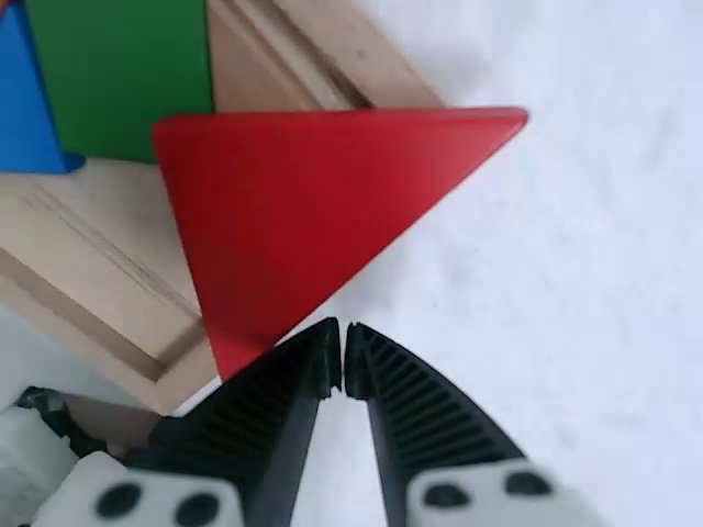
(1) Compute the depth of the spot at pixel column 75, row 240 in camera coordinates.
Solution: Approx. 132 millimetres
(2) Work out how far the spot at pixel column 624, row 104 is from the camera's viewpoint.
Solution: Approx. 97 millimetres
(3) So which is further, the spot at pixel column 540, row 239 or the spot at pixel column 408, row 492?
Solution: The spot at pixel column 540, row 239
